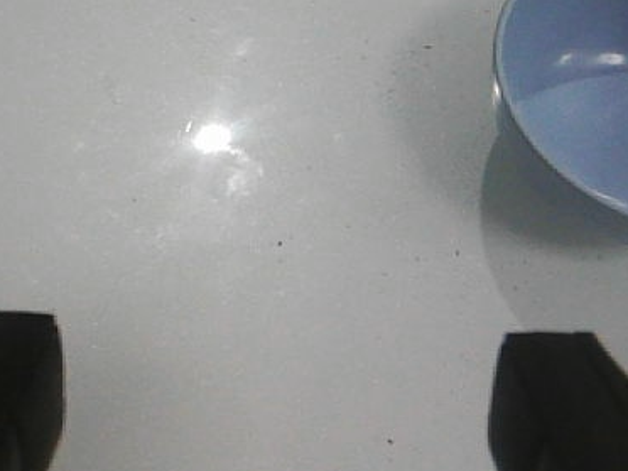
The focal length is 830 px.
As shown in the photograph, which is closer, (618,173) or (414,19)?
(618,173)

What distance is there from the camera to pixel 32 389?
94mm

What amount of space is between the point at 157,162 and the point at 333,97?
82 mm

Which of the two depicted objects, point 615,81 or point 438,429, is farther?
point 615,81

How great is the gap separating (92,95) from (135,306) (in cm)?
9.9

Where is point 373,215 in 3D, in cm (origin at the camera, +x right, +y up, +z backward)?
(2.5, 0.8, -34.1)

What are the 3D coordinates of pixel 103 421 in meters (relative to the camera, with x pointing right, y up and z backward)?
(-0.075, -0.066, -0.299)

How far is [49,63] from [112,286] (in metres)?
0.110

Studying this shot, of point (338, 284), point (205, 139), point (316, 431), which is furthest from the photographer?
point (205, 139)

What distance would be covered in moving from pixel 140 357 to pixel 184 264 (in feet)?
0.130

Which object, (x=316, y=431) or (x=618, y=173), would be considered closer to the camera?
(x=316, y=431)

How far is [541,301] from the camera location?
1.087 feet

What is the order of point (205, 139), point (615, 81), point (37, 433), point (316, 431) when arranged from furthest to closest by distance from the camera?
point (615, 81) → point (205, 139) → point (316, 431) → point (37, 433)

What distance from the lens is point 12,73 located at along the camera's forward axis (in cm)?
35.5

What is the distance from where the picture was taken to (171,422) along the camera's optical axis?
0.300m

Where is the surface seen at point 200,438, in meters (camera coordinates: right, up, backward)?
(-0.041, -0.072, -0.299)

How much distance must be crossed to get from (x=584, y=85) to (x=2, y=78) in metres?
0.257

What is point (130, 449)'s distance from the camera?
0.969 ft

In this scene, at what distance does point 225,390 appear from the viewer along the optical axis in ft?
1.004

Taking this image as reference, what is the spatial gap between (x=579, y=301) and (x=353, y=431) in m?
0.105

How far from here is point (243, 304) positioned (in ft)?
1.050

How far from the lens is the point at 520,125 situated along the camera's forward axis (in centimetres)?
29.7

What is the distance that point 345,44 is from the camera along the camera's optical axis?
1.231 ft
